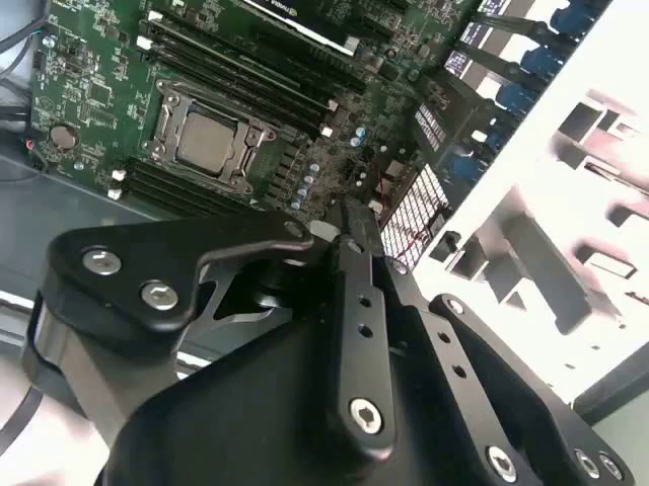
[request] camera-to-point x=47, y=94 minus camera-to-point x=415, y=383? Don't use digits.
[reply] Nine inches.
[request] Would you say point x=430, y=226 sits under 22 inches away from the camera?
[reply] Yes.
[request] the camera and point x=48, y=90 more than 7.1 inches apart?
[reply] Yes.
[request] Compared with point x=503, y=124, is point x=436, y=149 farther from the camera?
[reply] Yes.
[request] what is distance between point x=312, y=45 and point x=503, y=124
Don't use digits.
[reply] Six inches.
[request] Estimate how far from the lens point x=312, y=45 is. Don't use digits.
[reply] Twelve inches.
